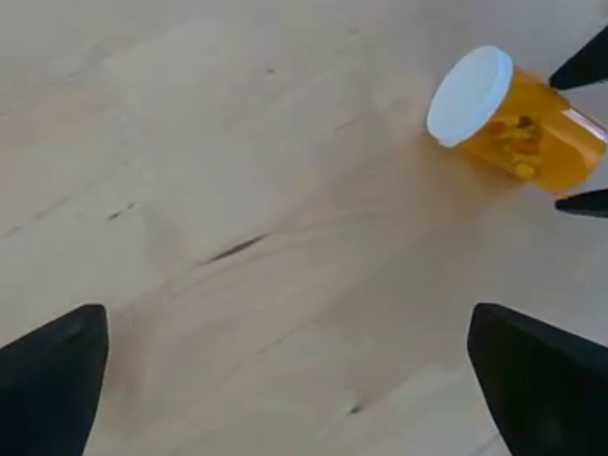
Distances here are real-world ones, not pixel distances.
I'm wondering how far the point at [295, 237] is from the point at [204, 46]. 9.4 cm
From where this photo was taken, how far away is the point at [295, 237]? 25.2 cm
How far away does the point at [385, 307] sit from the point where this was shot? 26.5 cm
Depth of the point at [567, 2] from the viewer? 32.3 cm
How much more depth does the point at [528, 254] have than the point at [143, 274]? 7.0 cm
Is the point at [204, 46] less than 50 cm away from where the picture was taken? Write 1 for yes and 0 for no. 1
